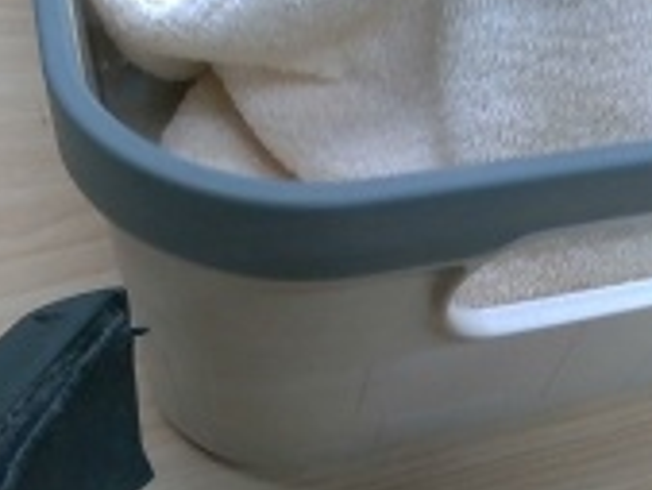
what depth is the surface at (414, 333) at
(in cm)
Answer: 14.2 cm or so.
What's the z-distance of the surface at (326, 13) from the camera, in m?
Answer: Approximately 0.163 m.
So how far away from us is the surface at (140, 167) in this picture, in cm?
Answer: The camera is 11.2 cm from the surface at (140, 167).
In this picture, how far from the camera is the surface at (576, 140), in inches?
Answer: About 6.0 in from the camera.
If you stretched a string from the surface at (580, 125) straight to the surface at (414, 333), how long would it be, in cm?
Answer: Around 4.9 cm, point to point.
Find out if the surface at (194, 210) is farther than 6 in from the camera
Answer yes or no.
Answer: No.
